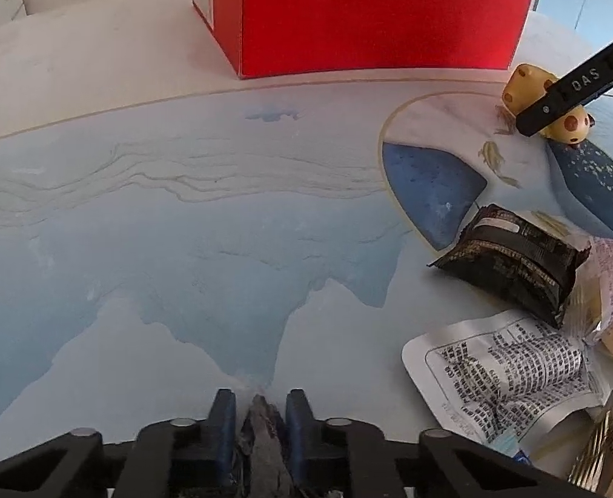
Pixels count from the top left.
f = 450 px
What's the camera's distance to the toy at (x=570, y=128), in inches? 11.9 inches
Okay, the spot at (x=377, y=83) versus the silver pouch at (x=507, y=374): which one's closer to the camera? the silver pouch at (x=507, y=374)
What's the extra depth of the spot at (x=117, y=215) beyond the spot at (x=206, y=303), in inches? 1.2 inches
